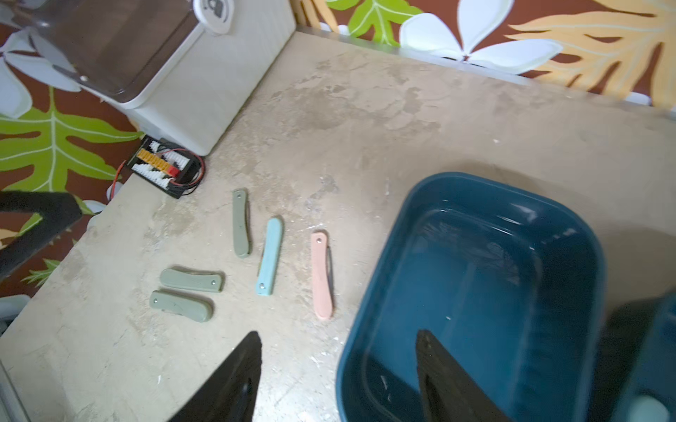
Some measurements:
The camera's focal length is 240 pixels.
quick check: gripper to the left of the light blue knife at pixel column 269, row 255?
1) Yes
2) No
2)
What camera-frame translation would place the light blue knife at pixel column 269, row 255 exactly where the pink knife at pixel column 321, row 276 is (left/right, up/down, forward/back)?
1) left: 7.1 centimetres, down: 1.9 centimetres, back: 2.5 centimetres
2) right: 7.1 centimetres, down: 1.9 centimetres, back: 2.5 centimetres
2)
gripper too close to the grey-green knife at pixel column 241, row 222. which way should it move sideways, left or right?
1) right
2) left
1)
